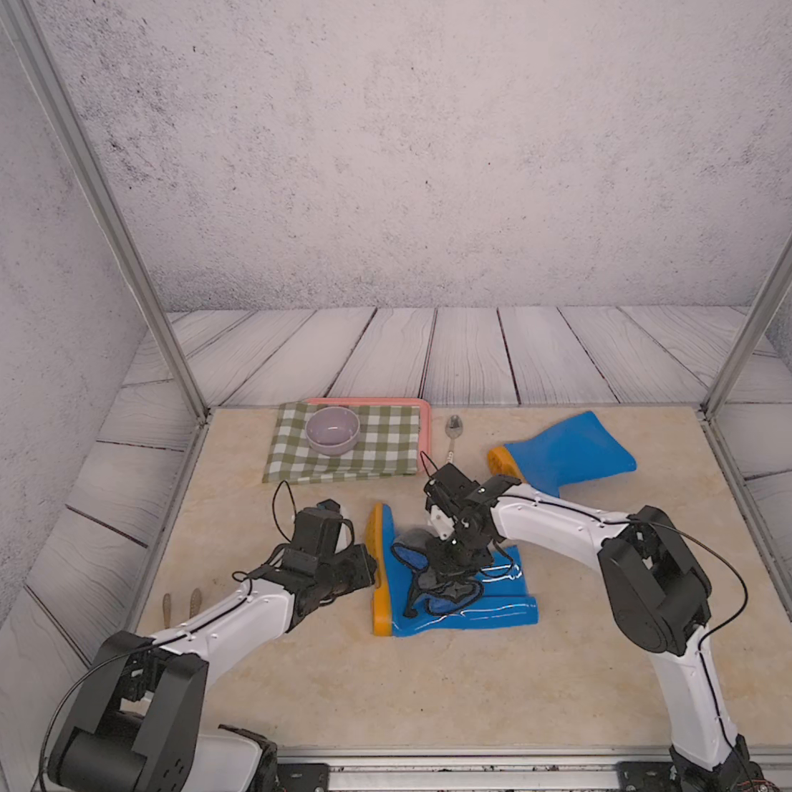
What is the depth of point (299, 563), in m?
0.712
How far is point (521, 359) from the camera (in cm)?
117.8
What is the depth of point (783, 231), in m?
0.951
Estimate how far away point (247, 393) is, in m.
1.248
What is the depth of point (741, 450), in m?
1.185
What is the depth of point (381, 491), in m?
1.082
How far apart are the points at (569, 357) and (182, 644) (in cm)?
94.7
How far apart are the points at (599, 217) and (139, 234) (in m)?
0.806
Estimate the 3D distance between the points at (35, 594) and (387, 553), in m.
0.506
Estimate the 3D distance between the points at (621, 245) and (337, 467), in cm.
68.4
